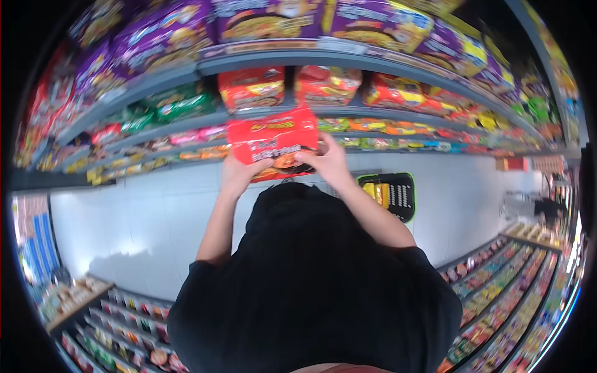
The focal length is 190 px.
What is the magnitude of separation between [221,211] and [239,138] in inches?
6.66

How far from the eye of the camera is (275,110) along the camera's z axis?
62.4 cm

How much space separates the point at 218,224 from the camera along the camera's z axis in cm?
40.3

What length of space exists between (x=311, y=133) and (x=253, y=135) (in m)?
0.13

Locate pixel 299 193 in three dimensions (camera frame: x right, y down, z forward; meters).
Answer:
(-0.009, 0.009, 0.527)

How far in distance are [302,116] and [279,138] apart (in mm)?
74

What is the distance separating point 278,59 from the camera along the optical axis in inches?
15.86

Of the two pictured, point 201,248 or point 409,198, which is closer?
point 201,248

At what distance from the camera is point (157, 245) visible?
58.95 inches

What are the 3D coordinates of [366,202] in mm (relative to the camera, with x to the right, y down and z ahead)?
(144, 27, 419)

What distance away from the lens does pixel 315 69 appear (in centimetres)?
46.0

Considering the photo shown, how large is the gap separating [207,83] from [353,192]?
0.53 meters

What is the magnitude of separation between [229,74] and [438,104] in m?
0.79

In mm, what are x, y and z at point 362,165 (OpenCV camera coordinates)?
(536, -224, 1647)

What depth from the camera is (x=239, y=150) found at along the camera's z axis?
0.41 m

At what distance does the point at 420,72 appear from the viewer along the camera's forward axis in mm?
384

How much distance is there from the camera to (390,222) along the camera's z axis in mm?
413

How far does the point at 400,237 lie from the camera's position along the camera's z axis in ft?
1.32

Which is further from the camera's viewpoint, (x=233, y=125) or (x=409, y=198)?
(x=409, y=198)

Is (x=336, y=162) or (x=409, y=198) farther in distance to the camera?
(x=409, y=198)

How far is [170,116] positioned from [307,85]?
48.7 cm
